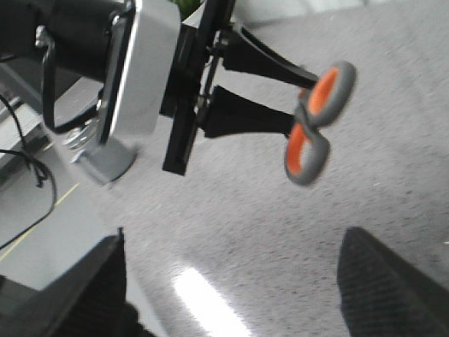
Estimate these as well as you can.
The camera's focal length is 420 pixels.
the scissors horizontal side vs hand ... Right.
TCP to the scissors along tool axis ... 10.3 cm.
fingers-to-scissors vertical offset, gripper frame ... 1.7 cm up.
